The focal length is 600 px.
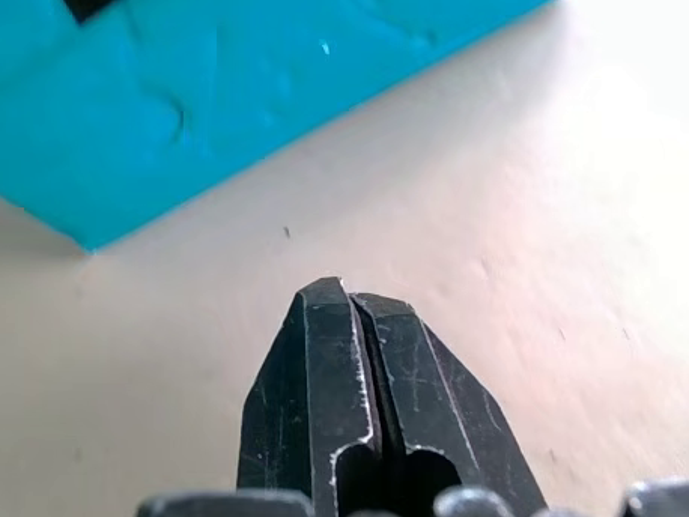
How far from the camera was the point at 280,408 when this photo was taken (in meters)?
0.07

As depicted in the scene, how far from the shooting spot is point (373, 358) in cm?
7.4

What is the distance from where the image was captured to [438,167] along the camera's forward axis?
14.0 cm

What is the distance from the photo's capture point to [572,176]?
134 millimetres

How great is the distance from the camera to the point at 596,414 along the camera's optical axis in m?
0.11

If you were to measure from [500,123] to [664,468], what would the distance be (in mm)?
79

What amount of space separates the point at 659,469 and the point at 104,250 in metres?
0.13

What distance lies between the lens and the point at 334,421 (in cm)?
6.2

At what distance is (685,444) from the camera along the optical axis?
109mm

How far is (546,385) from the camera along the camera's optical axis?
4.61 inches

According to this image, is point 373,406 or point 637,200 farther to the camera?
point 637,200

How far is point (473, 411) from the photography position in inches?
2.68

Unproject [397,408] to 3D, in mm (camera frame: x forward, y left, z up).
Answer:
(65, -6, -16)

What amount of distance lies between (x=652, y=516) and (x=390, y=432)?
2.5 cm

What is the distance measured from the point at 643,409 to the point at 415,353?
6.3 cm

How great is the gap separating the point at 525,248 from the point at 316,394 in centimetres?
7.8

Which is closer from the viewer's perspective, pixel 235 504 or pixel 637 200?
pixel 235 504

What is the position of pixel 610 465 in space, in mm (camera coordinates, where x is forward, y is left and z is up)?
(109, -48, -38)

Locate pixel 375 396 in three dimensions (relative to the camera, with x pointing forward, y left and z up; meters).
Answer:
(0.068, -0.003, -0.016)
